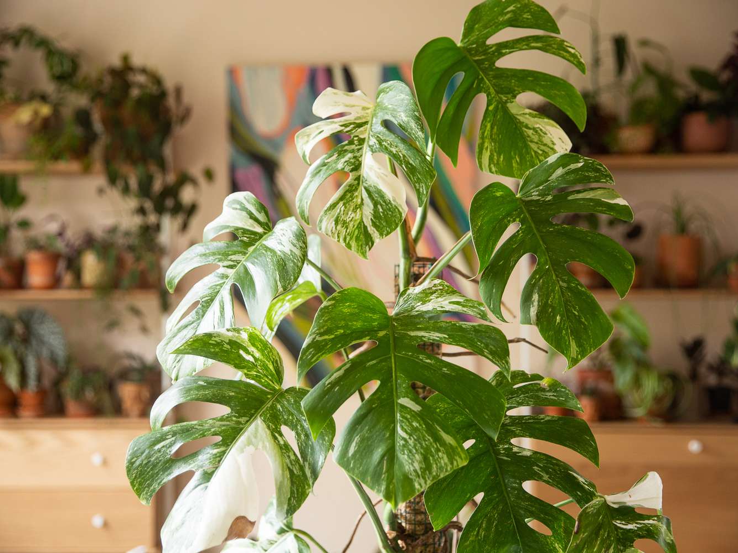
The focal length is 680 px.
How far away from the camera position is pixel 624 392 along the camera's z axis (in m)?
2.65

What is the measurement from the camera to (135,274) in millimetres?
2674

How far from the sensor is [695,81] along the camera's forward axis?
2765 mm

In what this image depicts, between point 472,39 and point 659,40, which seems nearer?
point 472,39

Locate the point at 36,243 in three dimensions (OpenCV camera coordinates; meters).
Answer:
(-1.39, -0.14, 2.86)

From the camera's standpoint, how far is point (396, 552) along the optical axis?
917mm

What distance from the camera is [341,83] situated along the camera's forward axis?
2936 millimetres

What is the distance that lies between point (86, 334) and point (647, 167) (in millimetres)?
2528

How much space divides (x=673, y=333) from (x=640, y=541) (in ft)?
2.96

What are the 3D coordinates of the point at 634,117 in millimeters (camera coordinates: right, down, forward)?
(1074, -643, 2720)

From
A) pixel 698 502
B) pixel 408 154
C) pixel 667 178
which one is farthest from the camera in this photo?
pixel 667 178

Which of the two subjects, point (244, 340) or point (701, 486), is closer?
point (244, 340)

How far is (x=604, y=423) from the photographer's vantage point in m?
2.58

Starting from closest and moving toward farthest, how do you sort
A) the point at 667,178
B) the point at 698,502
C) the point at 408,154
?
1. the point at 408,154
2. the point at 698,502
3. the point at 667,178

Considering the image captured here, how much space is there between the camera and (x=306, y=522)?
293 centimetres

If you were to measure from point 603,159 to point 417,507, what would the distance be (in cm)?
207

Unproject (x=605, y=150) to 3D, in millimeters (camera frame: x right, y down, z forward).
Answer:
(959, -511, 2734)

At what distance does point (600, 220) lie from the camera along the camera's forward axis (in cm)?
283

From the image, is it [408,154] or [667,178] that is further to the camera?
[667,178]

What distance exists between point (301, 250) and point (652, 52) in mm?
2568

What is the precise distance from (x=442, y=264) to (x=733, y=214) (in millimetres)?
2440

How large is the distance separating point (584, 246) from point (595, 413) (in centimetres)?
194

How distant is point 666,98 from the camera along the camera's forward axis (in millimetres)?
2703
